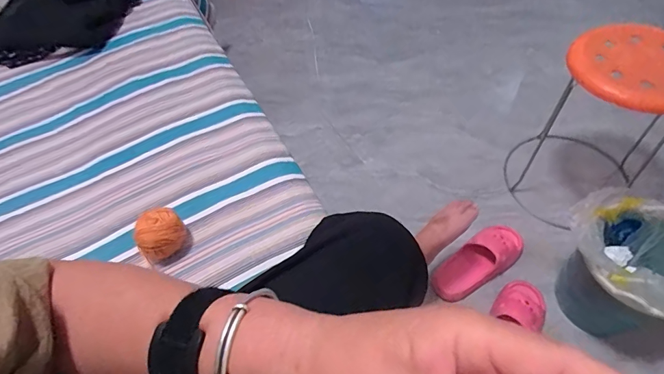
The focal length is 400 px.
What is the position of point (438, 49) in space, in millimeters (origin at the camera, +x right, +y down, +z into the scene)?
(451, -582, 1700)

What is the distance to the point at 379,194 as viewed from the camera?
1276 millimetres

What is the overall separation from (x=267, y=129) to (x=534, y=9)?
5.773ft

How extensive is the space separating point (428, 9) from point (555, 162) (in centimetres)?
110.3

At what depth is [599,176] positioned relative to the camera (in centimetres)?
127.9

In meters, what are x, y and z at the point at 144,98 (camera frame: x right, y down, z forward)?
(-0.369, -0.173, 0.788)

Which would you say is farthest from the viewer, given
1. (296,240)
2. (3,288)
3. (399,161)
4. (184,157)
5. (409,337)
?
(399,161)

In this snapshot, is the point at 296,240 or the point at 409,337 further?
the point at 296,240

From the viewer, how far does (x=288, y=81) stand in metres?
1.693

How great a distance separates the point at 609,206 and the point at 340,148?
771mm

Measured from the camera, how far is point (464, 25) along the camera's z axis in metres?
1.856

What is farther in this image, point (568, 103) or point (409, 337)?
point (568, 103)

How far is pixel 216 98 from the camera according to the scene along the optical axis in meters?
0.772

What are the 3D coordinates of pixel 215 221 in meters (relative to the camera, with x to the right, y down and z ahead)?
(-0.176, 0.052, 0.608)

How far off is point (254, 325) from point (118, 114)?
71.3 cm

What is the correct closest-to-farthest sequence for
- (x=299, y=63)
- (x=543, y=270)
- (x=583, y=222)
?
(x=583, y=222) < (x=543, y=270) < (x=299, y=63)

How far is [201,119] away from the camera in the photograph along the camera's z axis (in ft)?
2.431

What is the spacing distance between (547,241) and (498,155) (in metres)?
0.319

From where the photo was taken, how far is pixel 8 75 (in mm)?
938

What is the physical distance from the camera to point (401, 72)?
160.7 cm

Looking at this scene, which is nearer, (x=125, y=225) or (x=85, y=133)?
(x=125, y=225)

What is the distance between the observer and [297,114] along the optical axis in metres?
1.480

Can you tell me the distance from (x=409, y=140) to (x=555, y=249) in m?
0.562
